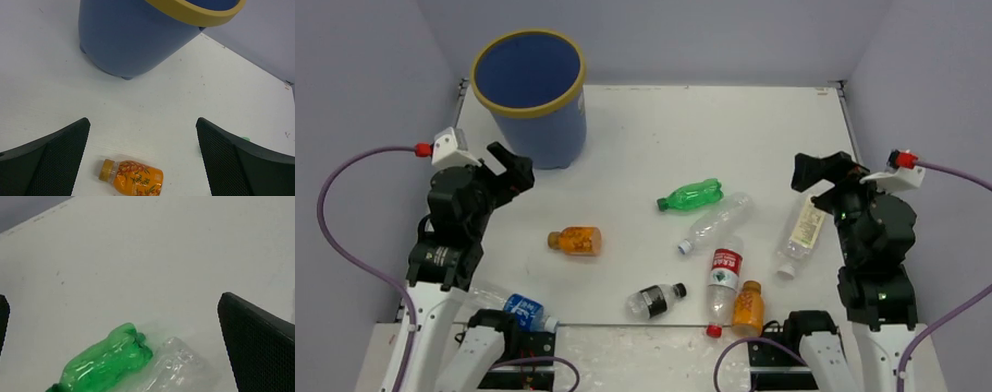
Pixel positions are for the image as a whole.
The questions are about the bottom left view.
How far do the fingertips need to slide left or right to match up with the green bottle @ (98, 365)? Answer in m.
Something like 0.022 metres left.
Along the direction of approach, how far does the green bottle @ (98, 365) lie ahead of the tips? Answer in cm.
9.7 centimetres in the pointing direction.
